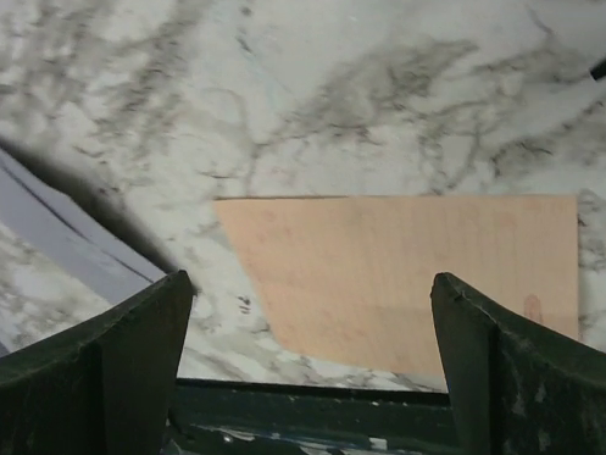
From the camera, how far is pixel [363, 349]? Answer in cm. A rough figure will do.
roughly 33 cm

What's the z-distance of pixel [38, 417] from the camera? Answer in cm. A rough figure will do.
roughly 7 cm

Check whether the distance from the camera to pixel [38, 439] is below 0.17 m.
yep

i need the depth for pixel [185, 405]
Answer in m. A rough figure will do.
roughly 0.55 m

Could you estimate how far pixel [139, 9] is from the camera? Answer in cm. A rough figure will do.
roughly 25 cm

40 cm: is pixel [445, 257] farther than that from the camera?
nope

